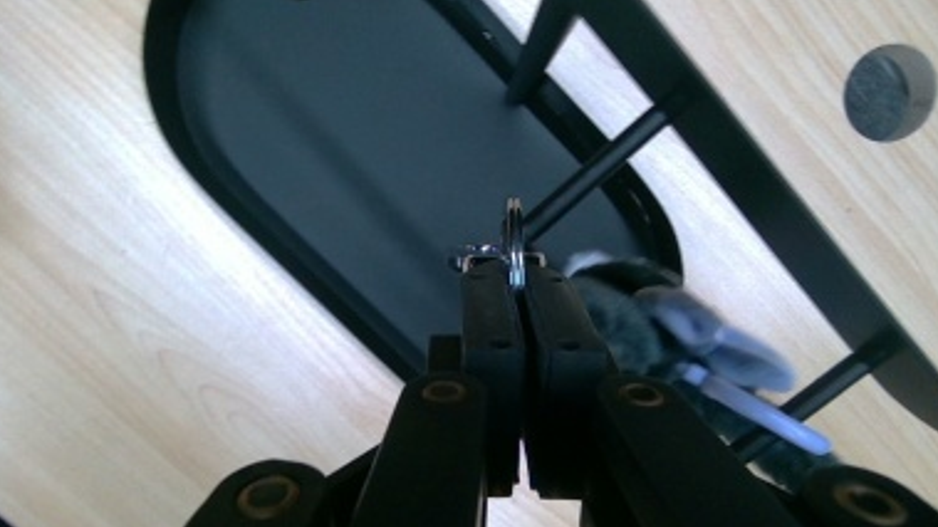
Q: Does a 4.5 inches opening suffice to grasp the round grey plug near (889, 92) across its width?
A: yes
